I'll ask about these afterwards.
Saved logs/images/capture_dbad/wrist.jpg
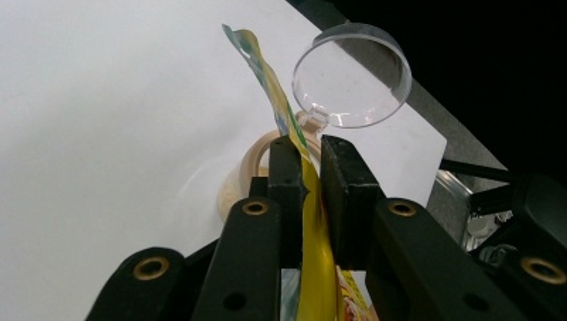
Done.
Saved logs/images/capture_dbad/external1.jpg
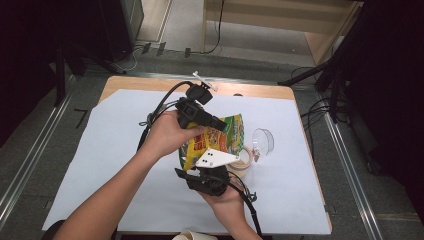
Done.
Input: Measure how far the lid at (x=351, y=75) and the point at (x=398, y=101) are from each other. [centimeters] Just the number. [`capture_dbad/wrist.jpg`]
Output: 3.7
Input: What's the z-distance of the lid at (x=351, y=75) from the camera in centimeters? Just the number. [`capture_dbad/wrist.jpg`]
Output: 21.4
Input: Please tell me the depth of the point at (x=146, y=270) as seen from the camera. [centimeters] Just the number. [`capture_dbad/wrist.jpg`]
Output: 6.0
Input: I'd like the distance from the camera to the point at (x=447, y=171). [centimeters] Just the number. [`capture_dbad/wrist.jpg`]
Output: 152.0
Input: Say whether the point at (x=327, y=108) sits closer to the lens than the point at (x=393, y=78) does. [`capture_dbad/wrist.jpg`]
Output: no
